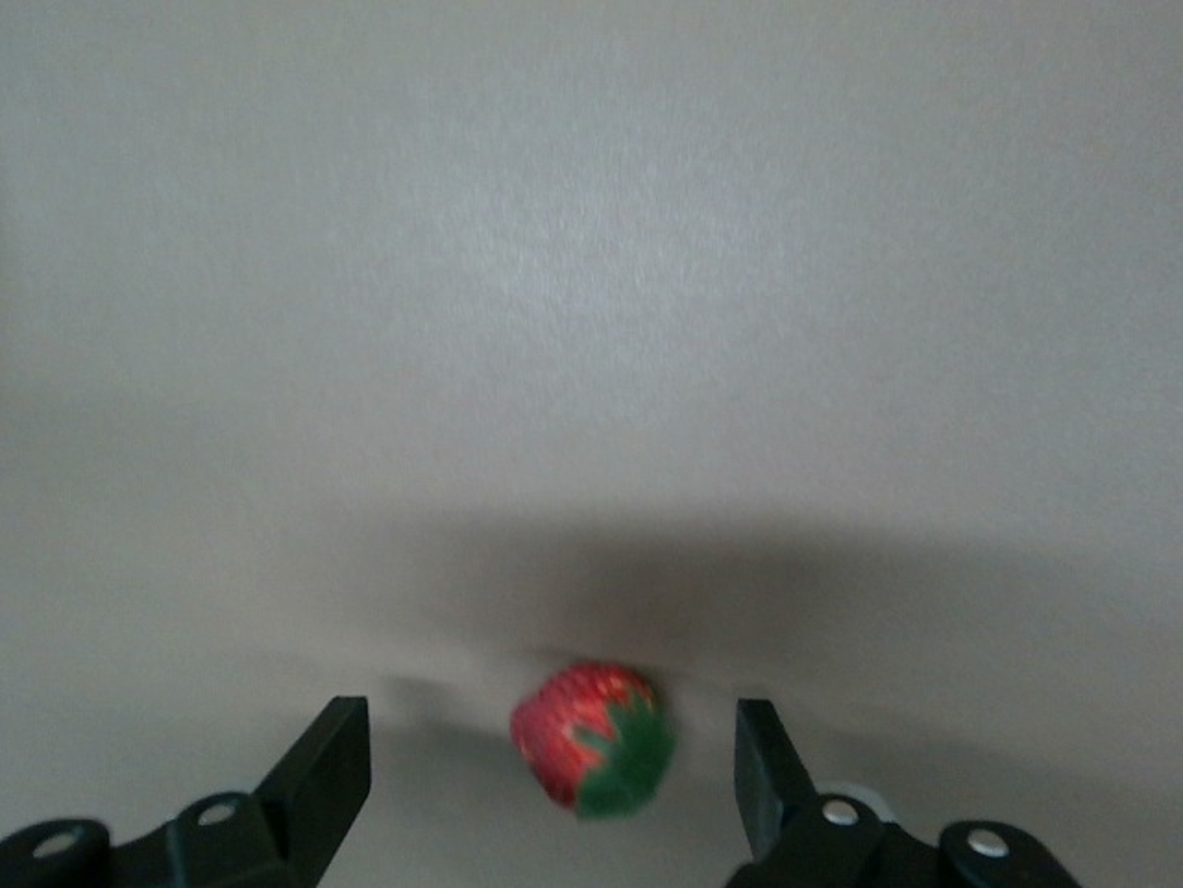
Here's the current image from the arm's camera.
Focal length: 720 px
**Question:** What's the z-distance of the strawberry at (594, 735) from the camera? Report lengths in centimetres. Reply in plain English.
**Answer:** The camera sees the strawberry at (594, 735) at a depth of 14.7 cm.

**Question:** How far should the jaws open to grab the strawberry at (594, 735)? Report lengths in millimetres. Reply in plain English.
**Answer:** Width-wise, the strawberry at (594, 735) comes in at 31 mm.

